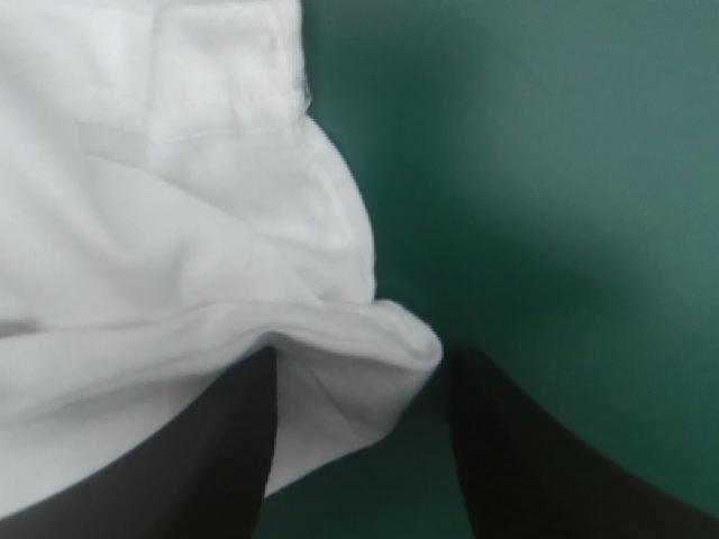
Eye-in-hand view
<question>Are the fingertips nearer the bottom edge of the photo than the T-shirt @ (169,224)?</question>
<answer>Yes.</answer>
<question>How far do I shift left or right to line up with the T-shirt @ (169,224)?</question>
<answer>Estimate: 3.9 centimeters to the left.</answer>
